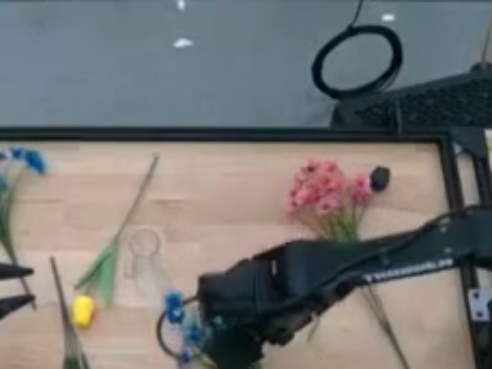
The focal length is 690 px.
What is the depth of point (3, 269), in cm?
88.5
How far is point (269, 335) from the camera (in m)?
0.863
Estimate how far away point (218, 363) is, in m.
0.866
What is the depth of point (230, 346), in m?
0.869
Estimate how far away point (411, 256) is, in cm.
68.5
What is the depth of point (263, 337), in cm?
88.1
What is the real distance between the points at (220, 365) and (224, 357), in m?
0.012
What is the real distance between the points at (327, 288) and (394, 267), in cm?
7.0
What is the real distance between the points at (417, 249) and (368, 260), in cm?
5.0
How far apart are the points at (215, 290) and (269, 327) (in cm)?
11.2
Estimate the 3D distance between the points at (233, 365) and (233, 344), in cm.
2.8
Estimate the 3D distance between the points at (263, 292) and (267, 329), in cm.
10.1
